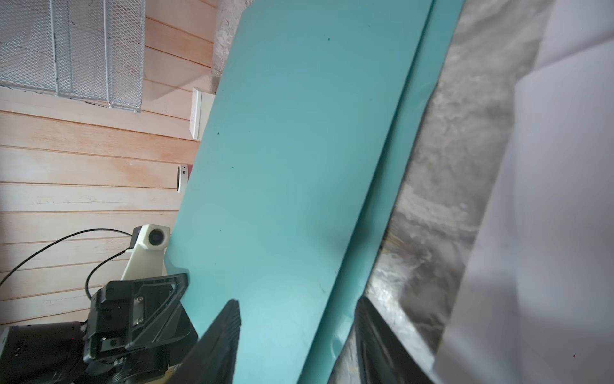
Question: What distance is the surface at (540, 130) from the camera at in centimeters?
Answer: 6.1

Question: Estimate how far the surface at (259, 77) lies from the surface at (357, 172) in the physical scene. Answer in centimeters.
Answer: 12.9

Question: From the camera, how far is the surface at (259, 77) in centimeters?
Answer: 18.7

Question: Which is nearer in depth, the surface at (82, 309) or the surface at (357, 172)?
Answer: surface at (357, 172)

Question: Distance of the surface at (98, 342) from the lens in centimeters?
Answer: 21.4

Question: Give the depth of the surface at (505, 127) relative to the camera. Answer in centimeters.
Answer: 6.8

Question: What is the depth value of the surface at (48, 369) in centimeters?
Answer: 22.5

